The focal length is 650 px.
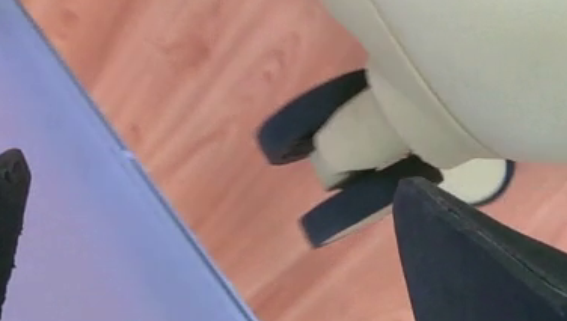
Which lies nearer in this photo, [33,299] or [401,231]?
[401,231]

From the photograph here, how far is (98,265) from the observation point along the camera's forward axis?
50.2 cm

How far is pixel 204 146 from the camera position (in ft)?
1.630

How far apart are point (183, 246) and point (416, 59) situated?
1.282 ft

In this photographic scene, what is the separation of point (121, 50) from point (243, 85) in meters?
0.124

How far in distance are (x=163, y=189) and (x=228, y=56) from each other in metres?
0.126

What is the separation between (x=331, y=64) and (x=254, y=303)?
0.189 meters

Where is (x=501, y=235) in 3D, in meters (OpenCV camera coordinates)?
(0.035, 0.012, 0.113)

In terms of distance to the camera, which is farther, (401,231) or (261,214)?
(261,214)

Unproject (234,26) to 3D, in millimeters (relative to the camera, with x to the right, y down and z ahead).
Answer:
(-36, -98, 467)

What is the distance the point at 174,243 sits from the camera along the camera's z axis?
0.538 metres

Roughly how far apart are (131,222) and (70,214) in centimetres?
5.3

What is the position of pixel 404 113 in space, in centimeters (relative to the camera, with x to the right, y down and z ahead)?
(3.4, -1.4, 19.2)

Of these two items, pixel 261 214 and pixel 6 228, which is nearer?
pixel 6 228

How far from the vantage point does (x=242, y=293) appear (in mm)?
501

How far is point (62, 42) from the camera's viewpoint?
0.558 meters

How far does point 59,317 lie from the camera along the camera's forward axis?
0.453m

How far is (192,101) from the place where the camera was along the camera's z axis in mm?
497

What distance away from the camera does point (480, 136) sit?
0.595ft

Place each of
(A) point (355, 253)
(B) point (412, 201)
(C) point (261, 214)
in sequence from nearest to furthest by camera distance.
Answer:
(B) point (412, 201) → (A) point (355, 253) → (C) point (261, 214)

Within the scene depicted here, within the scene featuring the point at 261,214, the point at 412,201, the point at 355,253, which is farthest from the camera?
the point at 261,214

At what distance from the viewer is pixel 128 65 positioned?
0.522 m

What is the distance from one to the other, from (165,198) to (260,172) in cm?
9.8
